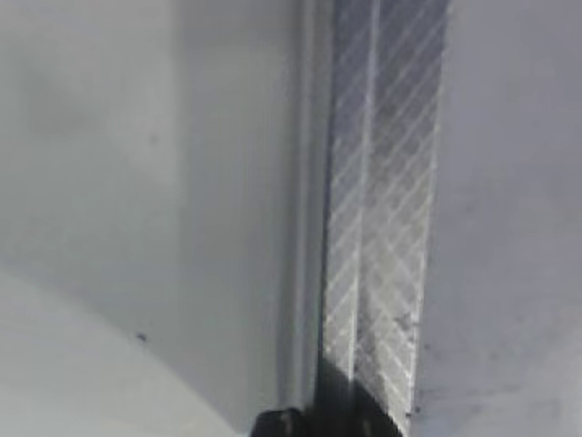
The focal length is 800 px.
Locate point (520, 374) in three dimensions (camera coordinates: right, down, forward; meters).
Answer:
(0.042, 0.029, 0.146)

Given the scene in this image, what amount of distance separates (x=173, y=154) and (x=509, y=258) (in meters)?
0.06

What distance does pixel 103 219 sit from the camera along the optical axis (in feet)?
0.41

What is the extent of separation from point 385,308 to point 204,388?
34 millimetres

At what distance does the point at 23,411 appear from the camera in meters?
0.13

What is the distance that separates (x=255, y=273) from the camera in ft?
0.44

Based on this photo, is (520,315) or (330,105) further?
(520,315)

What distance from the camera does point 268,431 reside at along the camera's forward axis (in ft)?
0.35

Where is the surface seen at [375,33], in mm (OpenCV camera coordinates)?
(12, -27, 119)

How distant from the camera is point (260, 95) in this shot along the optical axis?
4.88 inches

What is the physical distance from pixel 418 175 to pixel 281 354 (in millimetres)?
39

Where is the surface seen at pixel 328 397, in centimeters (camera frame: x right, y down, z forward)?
(0.6, 2.9, 12.8)

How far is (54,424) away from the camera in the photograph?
13.2cm

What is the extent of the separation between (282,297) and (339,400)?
20 millimetres

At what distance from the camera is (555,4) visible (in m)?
0.12

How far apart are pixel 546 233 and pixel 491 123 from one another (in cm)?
2.3

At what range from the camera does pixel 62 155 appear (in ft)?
0.39

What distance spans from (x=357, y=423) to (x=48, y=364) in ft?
0.17

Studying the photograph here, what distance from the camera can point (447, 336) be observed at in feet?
0.46

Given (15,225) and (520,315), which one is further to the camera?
(520,315)
